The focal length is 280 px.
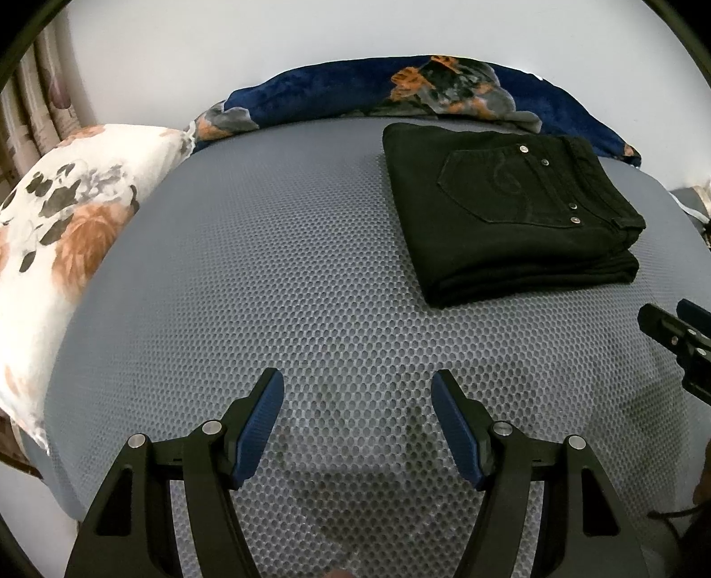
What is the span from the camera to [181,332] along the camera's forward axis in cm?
19.1

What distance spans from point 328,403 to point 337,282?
0.089m

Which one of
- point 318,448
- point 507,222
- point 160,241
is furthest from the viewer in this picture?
point 160,241

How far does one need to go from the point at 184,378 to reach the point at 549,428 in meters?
0.250

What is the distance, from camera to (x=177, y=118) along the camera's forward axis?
19.09 inches

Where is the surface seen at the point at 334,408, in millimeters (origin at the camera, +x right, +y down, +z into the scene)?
(-12, 69, 151)

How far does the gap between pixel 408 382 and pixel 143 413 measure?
0.645 ft

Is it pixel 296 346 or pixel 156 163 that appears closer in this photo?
pixel 296 346

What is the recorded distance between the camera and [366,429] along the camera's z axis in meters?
0.142

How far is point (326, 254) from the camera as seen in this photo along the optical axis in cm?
22.3

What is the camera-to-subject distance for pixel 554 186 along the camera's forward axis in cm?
21.5

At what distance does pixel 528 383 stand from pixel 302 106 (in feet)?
1.645

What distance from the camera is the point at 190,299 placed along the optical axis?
21.0 centimetres

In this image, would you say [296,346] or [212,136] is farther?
[212,136]

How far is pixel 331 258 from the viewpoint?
0.221 meters

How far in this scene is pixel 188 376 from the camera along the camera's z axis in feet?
0.547

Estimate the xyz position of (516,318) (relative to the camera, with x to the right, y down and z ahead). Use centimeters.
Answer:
(11.4, 2.0, 17.3)

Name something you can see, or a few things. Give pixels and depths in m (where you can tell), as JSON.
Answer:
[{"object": "grey mesh cover", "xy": [265, 266]}, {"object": "navy floral blanket", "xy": [400, 91], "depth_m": 0.375}, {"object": "white floral pillow", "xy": [59, 230]}]
